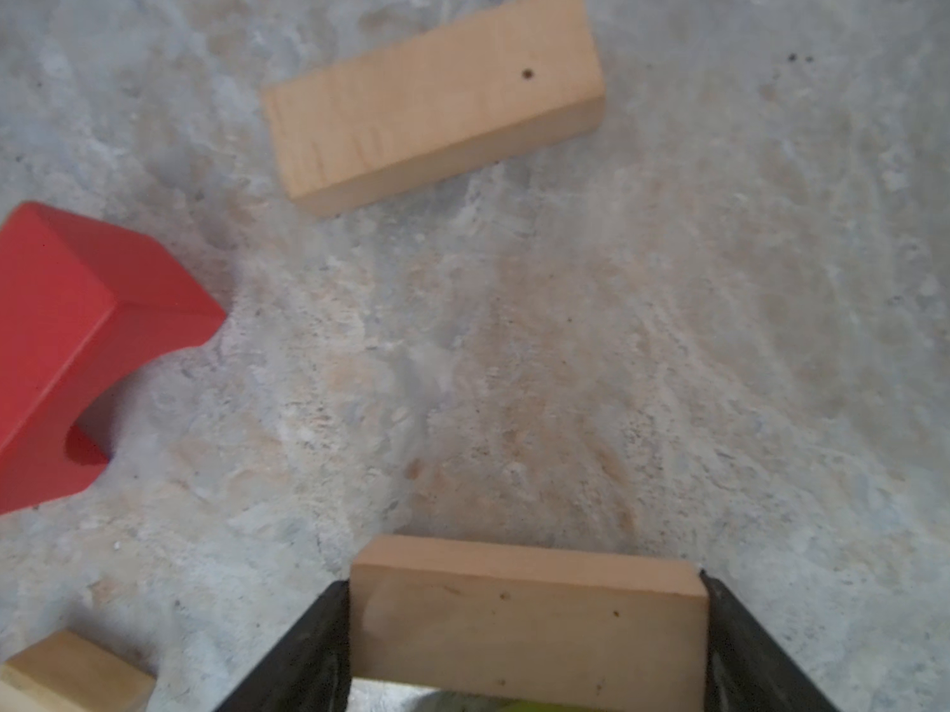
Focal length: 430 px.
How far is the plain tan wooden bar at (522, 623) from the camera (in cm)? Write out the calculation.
Real size ≈ 7.1 cm
Edge pixels: (351, 609), (706, 640)
Size in the image = √((706 - 351)² + (640 - 609)²) = 356 px
Depth = focal length · real size / size in the image = 430 · 7.1 / 356 = 8.6 cm
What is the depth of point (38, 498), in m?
0.10
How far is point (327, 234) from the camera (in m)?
0.11
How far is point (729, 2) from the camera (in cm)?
10.4
